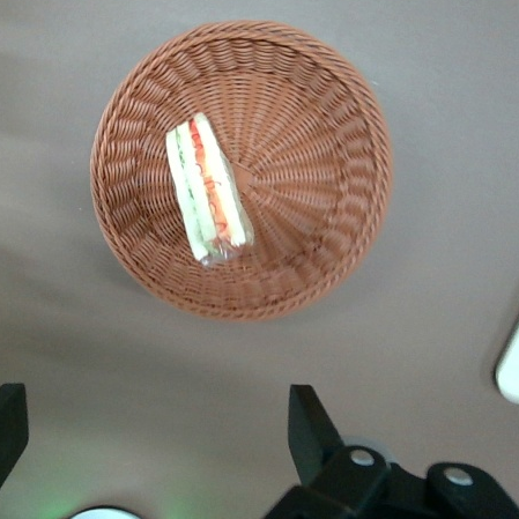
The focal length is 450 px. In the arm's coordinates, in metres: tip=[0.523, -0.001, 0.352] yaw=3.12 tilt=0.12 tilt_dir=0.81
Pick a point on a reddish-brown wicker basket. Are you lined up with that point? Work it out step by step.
Reddish-brown wicker basket: pixel (296, 117)
Spot straight below the gripper: (201, 240)
Error right in the picture ≈ 0.091 m
Error up in the picture ≈ 0.105 m
Picture right, in the arm's axes = (cos(yaw), sin(yaw)) = (cos(3.12), sin(3.12)) = (-1.000, 0.022)
Picture up, in the arm's axes = (-sin(yaw), cos(yaw)) = (-0.022, -1.000)
Move = error right × picture right + error up × picture up = 0.091 × (-1.000, 0.022) + 0.105 × (-0.022, -1.000) = (-0.093, -0.103) m
Target = tip + move = (0.523, -0.001) + (-0.093, -0.103) = (0.430, -0.104) m
Distance to move = √((-0.093)² + (-0.103)²) = 0.139 m
Lined up (within 0.02 m)? 0.139 ≥ 0.02, so no
